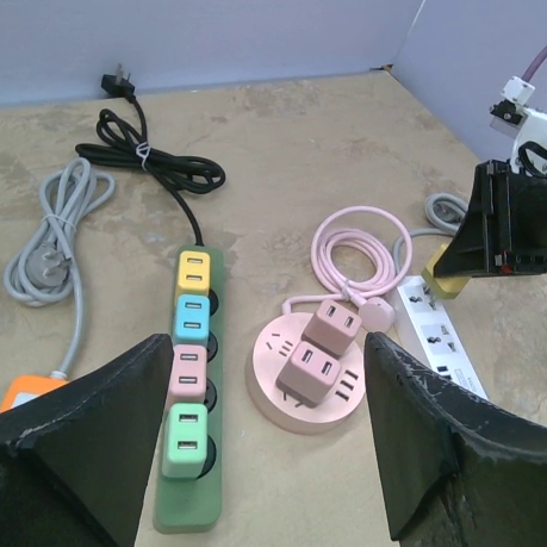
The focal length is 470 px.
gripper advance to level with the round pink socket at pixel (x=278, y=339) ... 6.1 inches
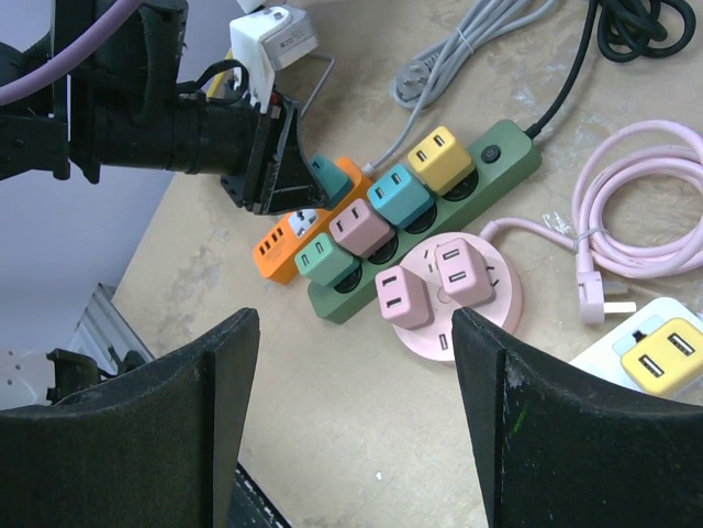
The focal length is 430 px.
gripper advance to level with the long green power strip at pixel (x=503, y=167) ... 8.1 inches
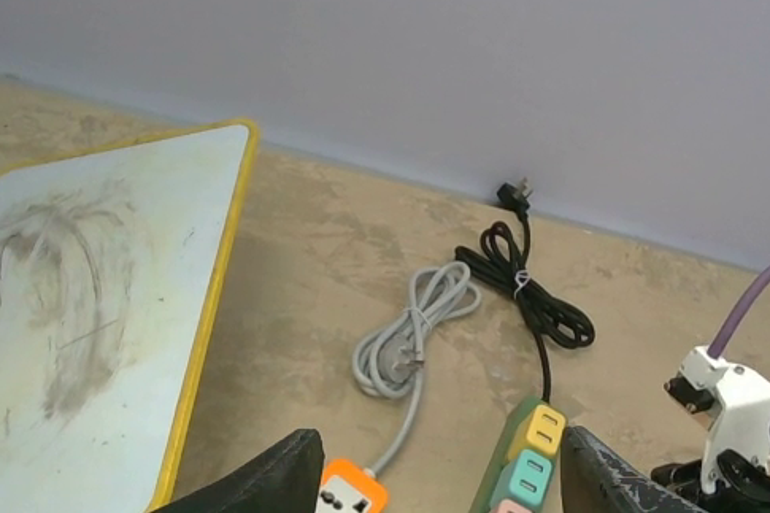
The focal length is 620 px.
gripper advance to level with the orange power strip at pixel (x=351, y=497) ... 4.7 inches
